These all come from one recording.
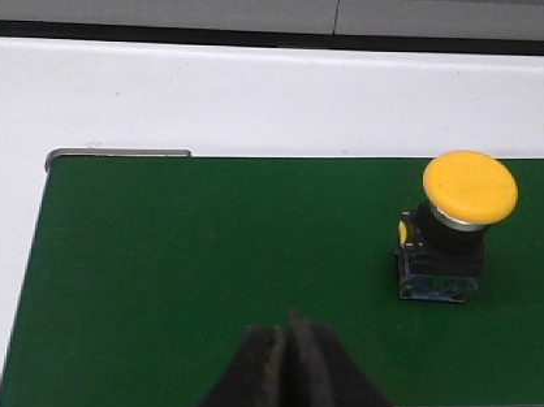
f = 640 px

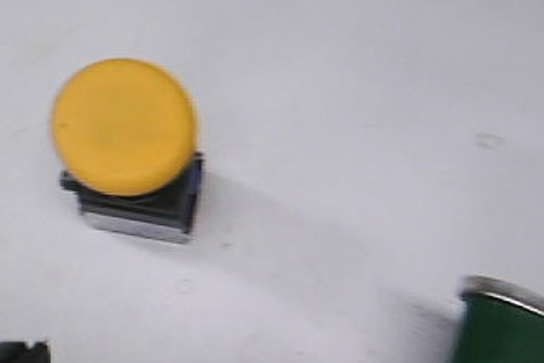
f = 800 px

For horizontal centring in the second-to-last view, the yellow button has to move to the left.
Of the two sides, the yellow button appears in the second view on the left.
